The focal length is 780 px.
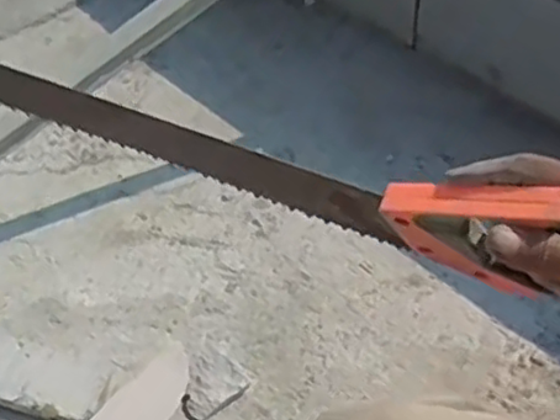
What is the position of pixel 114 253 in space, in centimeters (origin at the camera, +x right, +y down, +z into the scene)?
(-22.1, 5.7, 103.4)

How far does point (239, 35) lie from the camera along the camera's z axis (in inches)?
52.08

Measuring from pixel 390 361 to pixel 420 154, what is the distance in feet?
1.152

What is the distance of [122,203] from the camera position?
3.555 feet

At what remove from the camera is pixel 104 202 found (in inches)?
42.78

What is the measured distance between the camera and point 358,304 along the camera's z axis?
980mm

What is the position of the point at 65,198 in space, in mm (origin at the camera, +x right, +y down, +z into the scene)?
(-304, -16, 1104)

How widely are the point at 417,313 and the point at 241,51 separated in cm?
55.5

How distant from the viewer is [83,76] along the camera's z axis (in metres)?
0.938

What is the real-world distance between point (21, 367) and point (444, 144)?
2.155 ft

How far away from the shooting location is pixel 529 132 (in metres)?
1.138

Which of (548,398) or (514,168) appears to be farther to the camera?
(548,398)

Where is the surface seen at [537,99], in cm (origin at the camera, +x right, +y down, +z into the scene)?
(36.3, -15.7, 112.2)

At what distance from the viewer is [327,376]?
909mm

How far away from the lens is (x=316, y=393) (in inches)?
35.21

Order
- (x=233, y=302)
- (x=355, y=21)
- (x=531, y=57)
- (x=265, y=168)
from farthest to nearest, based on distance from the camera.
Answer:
1. (x=355, y=21)
2. (x=531, y=57)
3. (x=233, y=302)
4. (x=265, y=168)

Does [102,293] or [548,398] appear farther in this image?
[102,293]

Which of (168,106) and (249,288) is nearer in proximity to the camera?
(249,288)

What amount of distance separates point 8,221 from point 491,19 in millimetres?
736

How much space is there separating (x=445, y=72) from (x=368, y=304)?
0.432 metres

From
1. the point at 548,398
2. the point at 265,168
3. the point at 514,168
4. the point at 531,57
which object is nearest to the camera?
the point at 514,168

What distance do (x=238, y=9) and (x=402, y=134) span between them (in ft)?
1.343

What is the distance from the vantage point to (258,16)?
1359 mm
